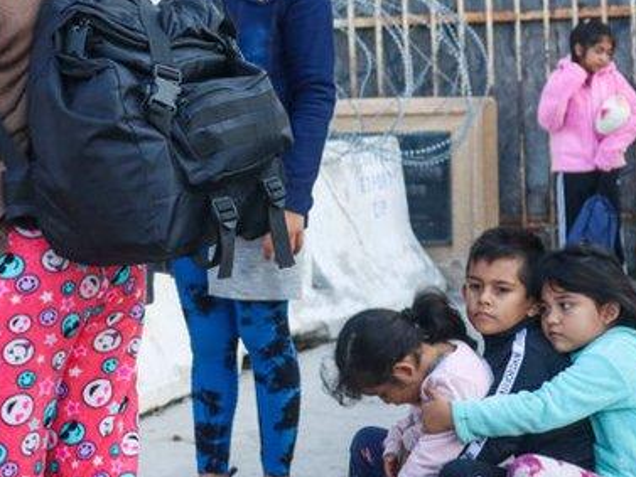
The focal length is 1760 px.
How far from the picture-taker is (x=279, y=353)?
4.39 m

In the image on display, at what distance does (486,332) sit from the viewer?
3966mm

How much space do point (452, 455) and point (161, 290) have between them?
2986 mm

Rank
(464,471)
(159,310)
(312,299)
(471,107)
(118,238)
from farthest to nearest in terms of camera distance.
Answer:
(471,107), (312,299), (159,310), (464,471), (118,238)

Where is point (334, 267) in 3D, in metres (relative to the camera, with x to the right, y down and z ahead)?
(0.08, 0.14, 8.35)

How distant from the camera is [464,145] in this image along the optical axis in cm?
989

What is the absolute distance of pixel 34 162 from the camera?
9.54 ft

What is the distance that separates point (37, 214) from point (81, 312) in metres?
0.27

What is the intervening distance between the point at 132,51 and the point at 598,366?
1.35 meters

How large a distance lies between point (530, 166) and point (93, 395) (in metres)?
7.45

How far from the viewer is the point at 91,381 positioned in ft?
10.5

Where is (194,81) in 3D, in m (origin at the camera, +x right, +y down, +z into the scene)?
(-0.21, -0.27, 3.06)

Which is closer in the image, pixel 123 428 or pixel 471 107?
pixel 123 428

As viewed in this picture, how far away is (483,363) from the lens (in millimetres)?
3918

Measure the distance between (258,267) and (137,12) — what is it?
1373 millimetres

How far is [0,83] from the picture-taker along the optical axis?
296 centimetres

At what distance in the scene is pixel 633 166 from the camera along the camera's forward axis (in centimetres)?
1017

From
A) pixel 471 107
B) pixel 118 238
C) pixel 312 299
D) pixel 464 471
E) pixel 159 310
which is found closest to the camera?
pixel 118 238

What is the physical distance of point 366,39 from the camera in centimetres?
1058

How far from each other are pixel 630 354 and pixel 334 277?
14.7ft

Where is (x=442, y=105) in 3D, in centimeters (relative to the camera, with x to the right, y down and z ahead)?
(69, -74, 992)

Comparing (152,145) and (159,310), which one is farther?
(159,310)
